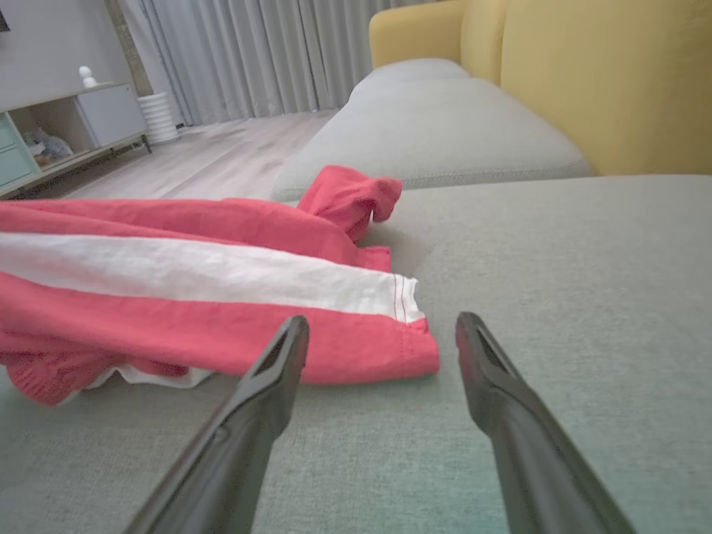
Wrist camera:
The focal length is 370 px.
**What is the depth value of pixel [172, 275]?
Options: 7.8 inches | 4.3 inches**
7.8 inches

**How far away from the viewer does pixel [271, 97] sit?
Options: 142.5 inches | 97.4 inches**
142.5 inches

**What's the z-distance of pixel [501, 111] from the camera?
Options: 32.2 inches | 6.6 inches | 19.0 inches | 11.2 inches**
32.2 inches

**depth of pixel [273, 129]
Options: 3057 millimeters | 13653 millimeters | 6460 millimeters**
3057 millimeters

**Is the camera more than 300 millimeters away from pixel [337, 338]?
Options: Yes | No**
No

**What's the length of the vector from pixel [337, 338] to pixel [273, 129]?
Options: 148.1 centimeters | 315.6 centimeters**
315.6 centimeters

